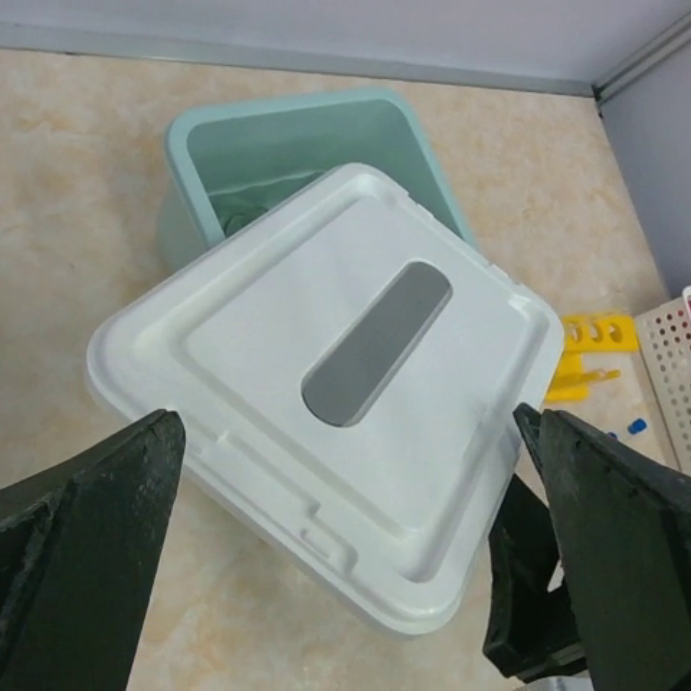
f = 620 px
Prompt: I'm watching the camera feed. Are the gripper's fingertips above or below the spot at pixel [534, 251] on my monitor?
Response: In the shot, the gripper's fingertips are below the spot at pixel [534, 251].

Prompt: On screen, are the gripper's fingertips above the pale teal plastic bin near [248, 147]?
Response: No.

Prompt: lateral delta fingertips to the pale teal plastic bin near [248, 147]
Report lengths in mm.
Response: 82 mm to the left or so.

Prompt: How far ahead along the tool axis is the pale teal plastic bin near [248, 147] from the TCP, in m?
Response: The pale teal plastic bin near [248, 147] is 0.326 m ahead.

